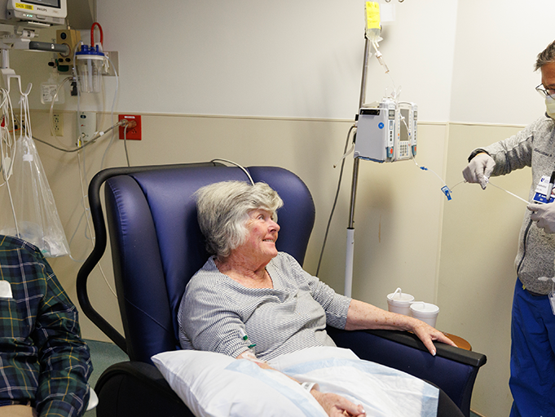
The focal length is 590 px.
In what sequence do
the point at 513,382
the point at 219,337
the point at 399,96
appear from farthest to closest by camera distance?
the point at 399,96 > the point at 513,382 > the point at 219,337

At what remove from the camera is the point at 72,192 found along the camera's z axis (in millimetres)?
3109

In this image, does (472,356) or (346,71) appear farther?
(346,71)

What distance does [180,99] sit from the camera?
9.37 feet

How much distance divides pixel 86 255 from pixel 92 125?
2.28 feet

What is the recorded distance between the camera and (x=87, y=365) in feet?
4.96

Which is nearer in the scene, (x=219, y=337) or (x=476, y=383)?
(x=219, y=337)

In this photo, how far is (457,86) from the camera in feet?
7.90

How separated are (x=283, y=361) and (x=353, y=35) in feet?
4.81

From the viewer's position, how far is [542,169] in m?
1.93

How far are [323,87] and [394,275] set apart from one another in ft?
2.90

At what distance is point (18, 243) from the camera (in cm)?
153

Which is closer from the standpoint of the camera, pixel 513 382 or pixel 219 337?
pixel 219 337

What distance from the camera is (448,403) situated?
150 centimetres

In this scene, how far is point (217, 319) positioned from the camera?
5.23ft

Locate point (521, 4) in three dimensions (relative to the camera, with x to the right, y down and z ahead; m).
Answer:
(0.90, -0.75, 2.18)

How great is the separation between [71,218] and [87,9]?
1.08 m

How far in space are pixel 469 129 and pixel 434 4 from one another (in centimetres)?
52

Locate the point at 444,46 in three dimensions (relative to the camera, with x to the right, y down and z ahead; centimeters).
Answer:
(68, -66, 240)

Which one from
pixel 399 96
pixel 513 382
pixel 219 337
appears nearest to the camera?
pixel 219 337

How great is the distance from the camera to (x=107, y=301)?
3152 mm

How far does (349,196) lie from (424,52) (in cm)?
68

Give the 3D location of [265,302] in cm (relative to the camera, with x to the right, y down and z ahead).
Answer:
(-4, 28, 173)
